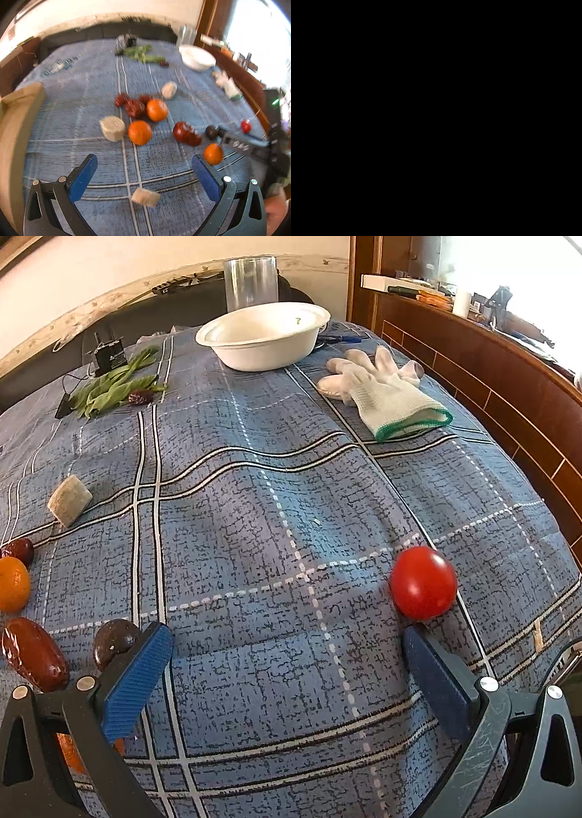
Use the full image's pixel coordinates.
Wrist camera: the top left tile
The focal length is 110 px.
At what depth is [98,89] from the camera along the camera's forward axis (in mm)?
211

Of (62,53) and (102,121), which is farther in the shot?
(62,53)

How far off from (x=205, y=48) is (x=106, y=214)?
1280 mm

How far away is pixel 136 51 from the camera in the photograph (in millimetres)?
350

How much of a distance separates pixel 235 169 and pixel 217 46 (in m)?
1.005

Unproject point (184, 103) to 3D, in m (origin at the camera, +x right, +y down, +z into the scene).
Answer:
(0.084, -0.040, 0.223)

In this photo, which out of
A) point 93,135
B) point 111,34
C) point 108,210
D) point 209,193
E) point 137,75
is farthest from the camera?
point 111,34

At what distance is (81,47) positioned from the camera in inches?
15.61

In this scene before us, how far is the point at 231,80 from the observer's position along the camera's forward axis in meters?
0.323

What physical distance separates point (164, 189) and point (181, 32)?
0.581 meters

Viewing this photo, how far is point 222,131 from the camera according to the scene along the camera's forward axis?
0.522ft

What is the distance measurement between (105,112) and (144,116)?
66 millimetres

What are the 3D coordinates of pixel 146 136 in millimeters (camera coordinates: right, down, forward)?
(1, 18, 139)

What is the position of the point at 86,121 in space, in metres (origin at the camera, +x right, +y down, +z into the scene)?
(-0.093, -0.001, 0.162)

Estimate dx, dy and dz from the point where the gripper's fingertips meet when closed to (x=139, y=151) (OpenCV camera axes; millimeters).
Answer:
(-7, 5, 16)

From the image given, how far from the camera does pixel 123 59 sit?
0.314m

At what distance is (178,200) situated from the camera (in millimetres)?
110

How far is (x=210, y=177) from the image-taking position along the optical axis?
0.223 feet

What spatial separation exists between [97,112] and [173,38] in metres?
1.359

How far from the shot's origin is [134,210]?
9.9 cm

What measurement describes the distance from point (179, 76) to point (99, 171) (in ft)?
0.948

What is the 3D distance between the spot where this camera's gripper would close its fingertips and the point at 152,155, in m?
0.021

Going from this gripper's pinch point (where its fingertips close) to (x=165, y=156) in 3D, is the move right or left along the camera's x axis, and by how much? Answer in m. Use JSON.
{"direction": "right", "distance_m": 0.028}

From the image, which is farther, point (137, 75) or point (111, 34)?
point (111, 34)

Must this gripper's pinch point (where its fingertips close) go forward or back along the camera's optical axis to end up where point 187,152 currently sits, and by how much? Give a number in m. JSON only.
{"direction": "forward", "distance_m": 0.024}

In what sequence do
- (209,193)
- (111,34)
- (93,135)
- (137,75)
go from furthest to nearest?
(111,34) > (137,75) > (93,135) > (209,193)

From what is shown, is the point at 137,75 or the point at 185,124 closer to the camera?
the point at 185,124
